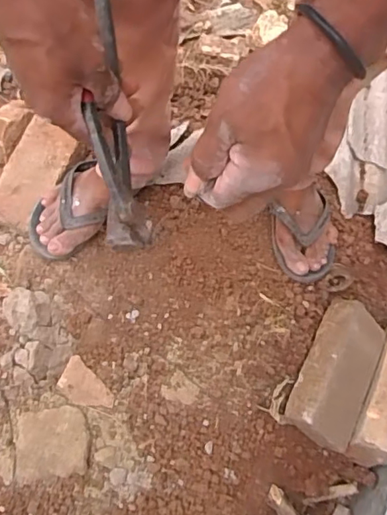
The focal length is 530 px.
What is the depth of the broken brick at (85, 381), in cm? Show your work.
Edge pixels: (68, 360), (111, 407)
Actual size ≈ 8.9 cm
Size in pixels = √((111 − 68)² + (407 − 360)²) = 64 px
Distance from the camera = focal length × actual size / size in pixels = 530 × 8.9 / 64 = 73.7 cm
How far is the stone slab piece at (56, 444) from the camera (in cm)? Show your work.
Edge pixels: (51, 408), (51, 479)
Actual size ≈ 9.3 cm
Size in pixels = 479 − 408 = 71 px
Distance from the camera = focal length × actual size / size in pixels = 530 × 9.3 / 71 = 69.4 cm
